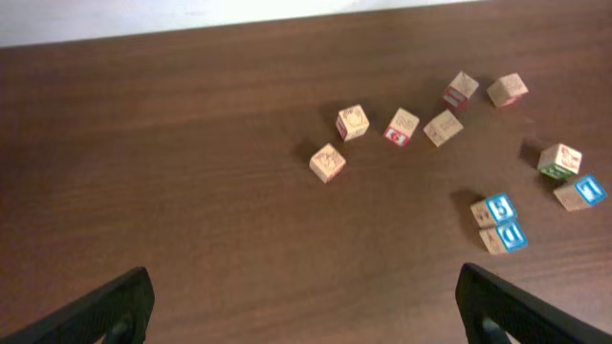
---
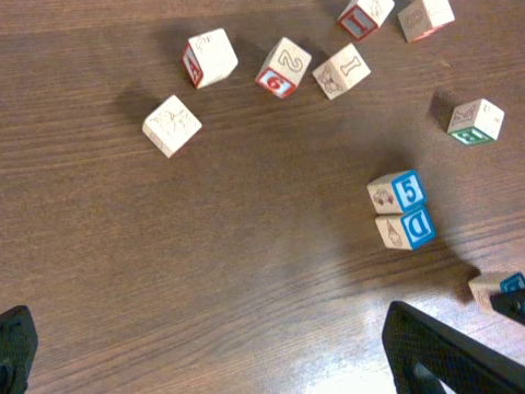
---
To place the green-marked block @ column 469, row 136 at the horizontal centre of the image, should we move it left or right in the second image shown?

left

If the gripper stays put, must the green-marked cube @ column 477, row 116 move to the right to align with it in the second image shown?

no

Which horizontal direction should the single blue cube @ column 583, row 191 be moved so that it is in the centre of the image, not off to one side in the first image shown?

left

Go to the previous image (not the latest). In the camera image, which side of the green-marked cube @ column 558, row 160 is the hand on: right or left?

left

